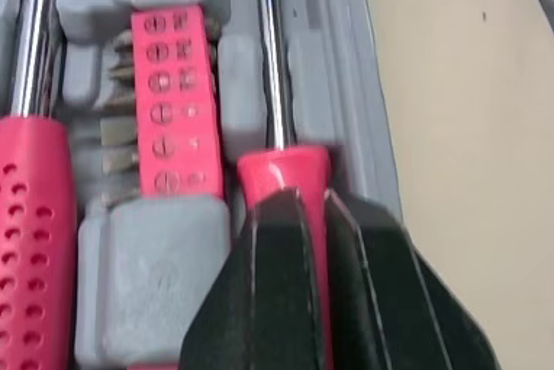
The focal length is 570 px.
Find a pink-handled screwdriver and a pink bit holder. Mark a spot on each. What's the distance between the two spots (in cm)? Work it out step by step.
Pink-handled screwdriver: pixel (269, 41), depth ≈ 12.1 cm
Pink bit holder: pixel (167, 84), depth ≈ 11.2 cm
Difference across the image ≈ 2.3 cm
Depth difference = 12.1 − 11.2 = 0.9 cm
Straight-line distance = √(difference across the image² + depth difference²) = √(2.3² + 0.9²) = 2.5 cm
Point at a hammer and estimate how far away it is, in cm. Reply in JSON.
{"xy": [15, 289], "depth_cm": 9.6}
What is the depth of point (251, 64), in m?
0.117
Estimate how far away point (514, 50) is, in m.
0.142
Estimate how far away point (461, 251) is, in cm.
12.1
